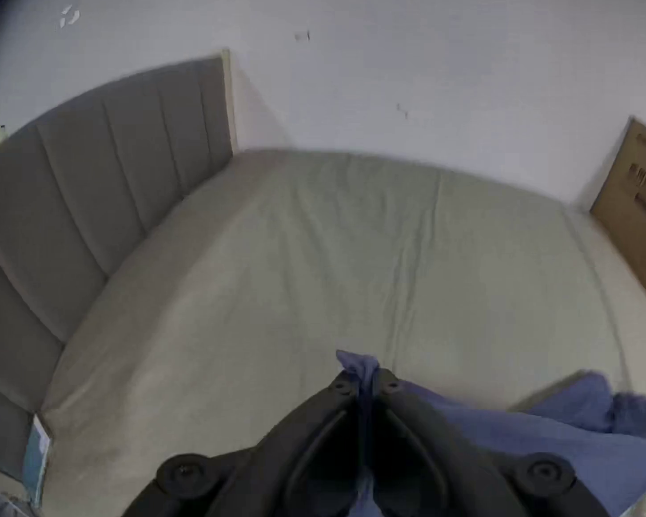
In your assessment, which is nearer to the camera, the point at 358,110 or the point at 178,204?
the point at 178,204

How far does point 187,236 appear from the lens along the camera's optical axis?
0.497 metres

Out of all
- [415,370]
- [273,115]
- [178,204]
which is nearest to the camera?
[415,370]

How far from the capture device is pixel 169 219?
1.809ft

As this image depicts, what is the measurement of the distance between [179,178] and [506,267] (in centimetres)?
81.3

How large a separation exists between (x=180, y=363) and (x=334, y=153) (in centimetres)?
75.2

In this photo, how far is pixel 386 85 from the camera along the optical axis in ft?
2.149

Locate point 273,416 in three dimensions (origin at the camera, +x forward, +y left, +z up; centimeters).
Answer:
(25.1, 6.2, -17.8)

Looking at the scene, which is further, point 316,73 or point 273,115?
point 273,115

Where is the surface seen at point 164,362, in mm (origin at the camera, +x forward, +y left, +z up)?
(296, 228, -140)

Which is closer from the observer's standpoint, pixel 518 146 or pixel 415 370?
pixel 415 370

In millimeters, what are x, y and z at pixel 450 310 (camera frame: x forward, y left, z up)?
(348, -194, -81)

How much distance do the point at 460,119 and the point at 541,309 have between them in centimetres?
64.7

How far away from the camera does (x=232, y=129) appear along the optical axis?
82.4 cm

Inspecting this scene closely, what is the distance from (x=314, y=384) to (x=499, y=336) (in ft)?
0.926

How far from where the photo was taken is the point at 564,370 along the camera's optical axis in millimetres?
243

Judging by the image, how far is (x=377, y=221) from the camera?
1.687 feet

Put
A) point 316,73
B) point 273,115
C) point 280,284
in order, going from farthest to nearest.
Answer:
point 273,115 → point 316,73 → point 280,284

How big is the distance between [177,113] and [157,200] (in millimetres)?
232

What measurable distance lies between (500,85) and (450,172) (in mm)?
352

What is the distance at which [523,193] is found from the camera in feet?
2.212

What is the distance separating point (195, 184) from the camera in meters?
0.674

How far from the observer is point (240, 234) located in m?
0.490
